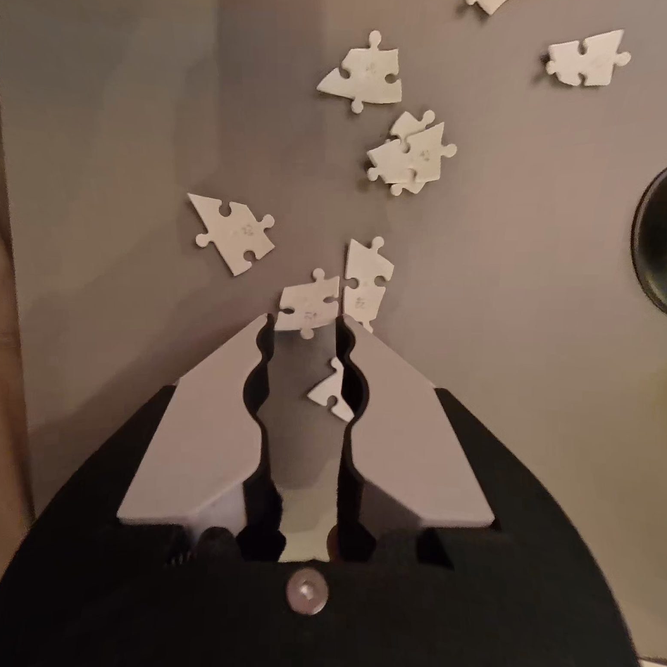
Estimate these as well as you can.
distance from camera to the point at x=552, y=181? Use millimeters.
195 mm

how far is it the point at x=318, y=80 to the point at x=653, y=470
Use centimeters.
27.4 cm

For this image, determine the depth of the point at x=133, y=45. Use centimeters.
15.2 cm

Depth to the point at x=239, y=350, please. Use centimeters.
10.6 cm

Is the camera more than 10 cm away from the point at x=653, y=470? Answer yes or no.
yes

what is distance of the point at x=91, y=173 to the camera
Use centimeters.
14.9 cm

